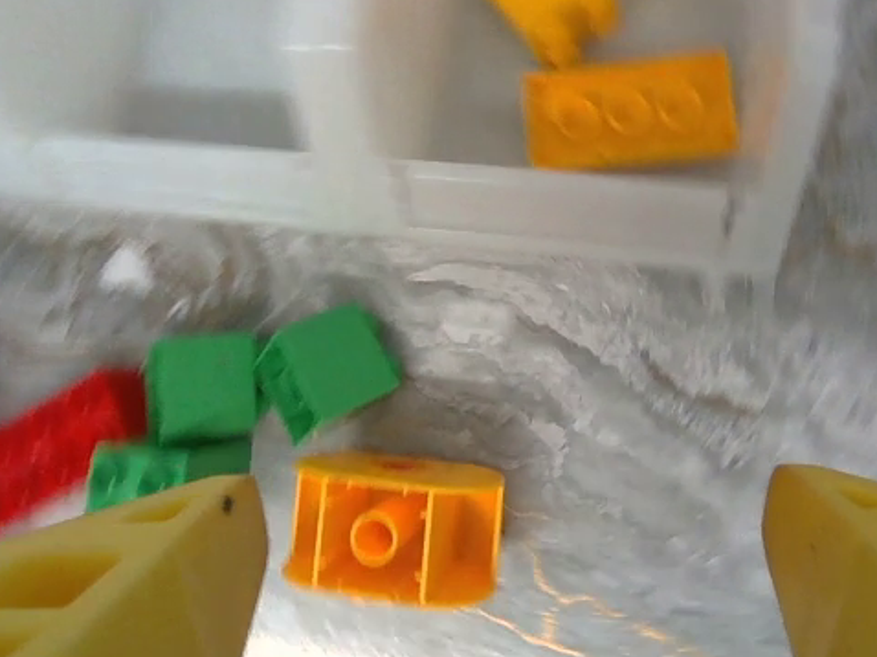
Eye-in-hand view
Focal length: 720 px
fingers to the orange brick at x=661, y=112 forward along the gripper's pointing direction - 14.7 cm
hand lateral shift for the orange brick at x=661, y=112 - right by 4.7 cm
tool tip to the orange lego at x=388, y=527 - 11.8 cm
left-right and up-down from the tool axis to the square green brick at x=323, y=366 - left by 5.6 cm, down by 5.7 cm
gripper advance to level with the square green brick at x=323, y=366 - 11.1 cm
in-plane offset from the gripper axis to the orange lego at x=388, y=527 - left by 3.4 cm, down by 8.5 cm
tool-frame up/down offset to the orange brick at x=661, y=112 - up by 1.1 cm
